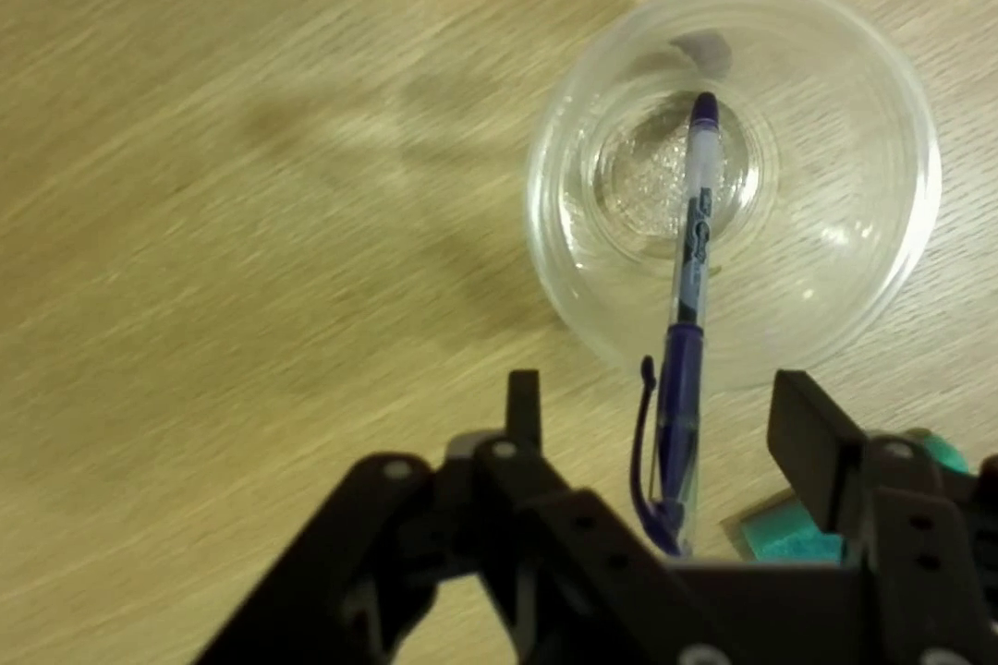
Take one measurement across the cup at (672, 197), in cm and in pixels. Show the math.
Actual size ~ 13.8 cm
Edges: (526, 197), (939, 197)
Apparent size = 939 - 526 = 413 px
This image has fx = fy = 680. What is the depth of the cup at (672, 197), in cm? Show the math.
Depth = focal length * actual size / apparent size = 680 * 13.8 / 413 = 22.7 cm
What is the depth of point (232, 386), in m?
0.249
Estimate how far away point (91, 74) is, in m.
0.219
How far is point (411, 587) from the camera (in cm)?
11.4
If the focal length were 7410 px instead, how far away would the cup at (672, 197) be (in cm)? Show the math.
Depth = focal length * actual size / apparent size = 7410 * 13.8 / 413 = 247.6 cm
